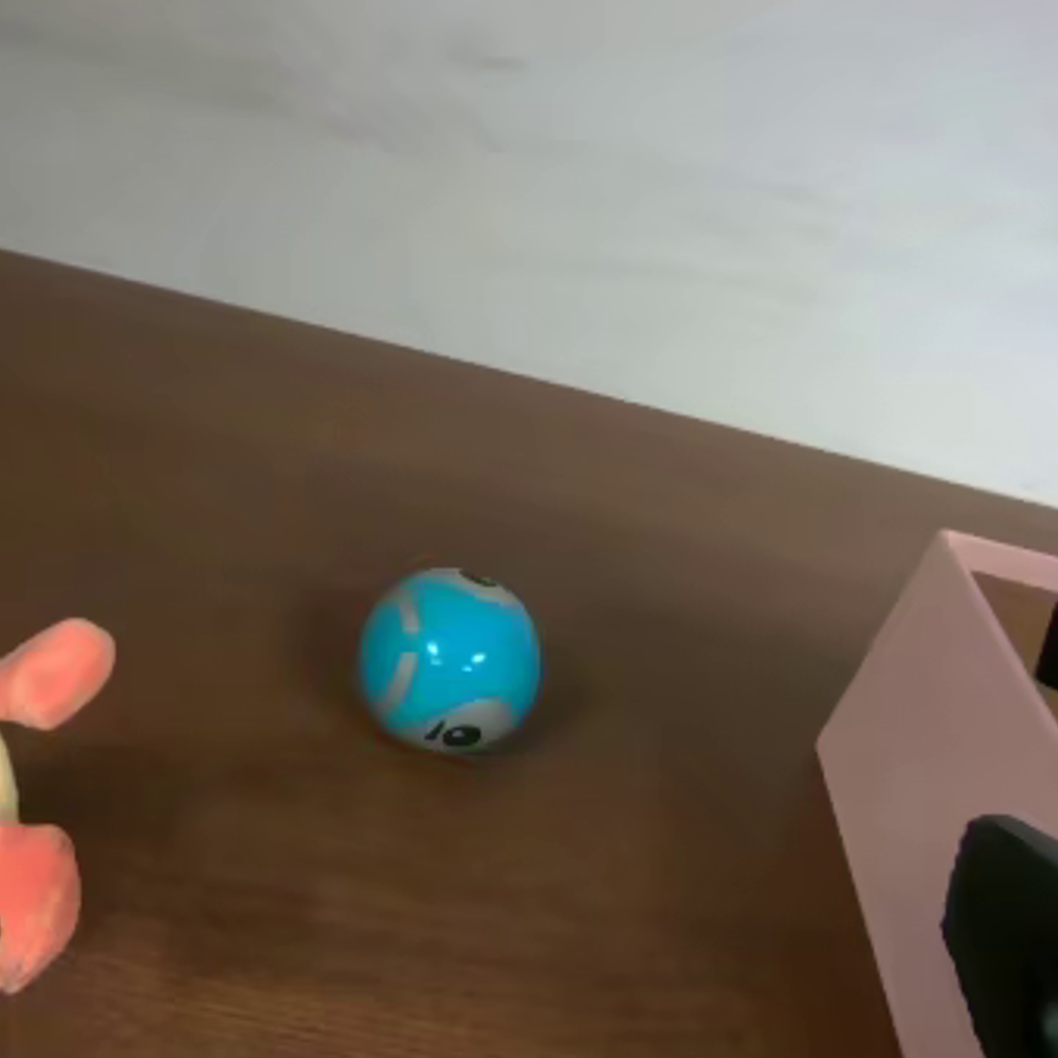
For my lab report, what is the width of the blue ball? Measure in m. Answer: 0.057
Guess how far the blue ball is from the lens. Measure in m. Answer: 0.310
